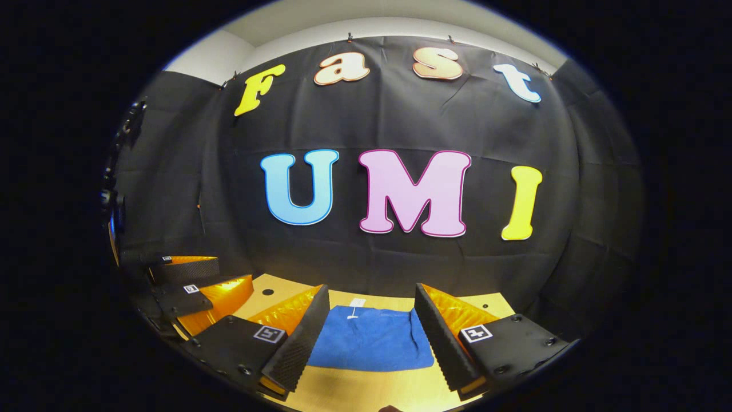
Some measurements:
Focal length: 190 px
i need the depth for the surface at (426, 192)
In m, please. 0.546
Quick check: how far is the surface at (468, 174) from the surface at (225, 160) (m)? 1.072
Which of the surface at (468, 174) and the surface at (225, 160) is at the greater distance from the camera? surface at (225, 160)
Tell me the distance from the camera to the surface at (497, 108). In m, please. 0.418
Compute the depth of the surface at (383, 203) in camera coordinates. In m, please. 0.589
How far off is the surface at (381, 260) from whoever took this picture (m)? 0.640
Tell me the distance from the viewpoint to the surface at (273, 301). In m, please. 0.585
